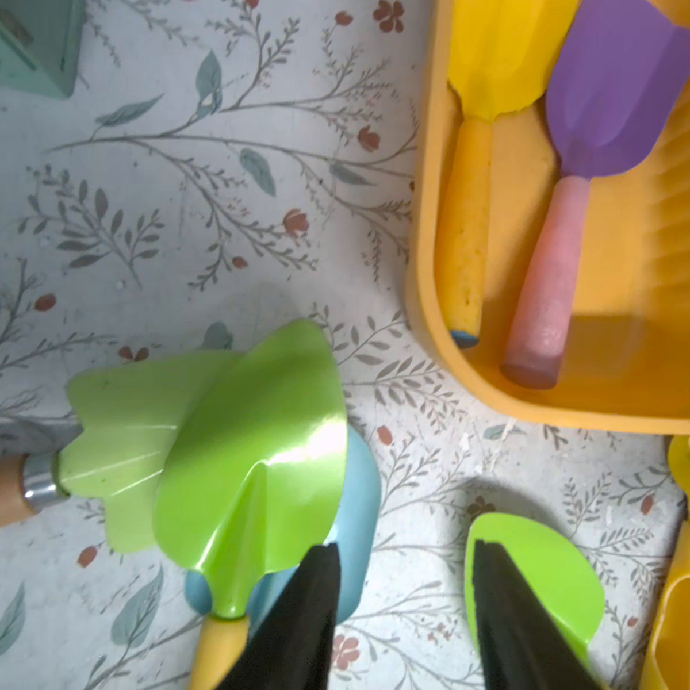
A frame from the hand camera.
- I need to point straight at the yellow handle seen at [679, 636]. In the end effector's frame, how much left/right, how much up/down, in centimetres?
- It's 14.7 cm right and 13.0 cm down.
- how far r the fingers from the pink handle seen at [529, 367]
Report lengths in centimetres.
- Around 9.6 cm, I'd say.
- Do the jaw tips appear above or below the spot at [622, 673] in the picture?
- In the picture, the jaw tips are above the spot at [622, 673].
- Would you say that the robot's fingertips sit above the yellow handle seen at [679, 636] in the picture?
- Yes.
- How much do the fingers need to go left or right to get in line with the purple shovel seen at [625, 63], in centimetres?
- About 11.9 cm right.
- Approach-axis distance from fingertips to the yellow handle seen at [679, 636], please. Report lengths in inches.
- 2.1 in more.
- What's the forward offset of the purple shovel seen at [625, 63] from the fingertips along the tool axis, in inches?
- The purple shovel seen at [625, 63]: 7.1 in.
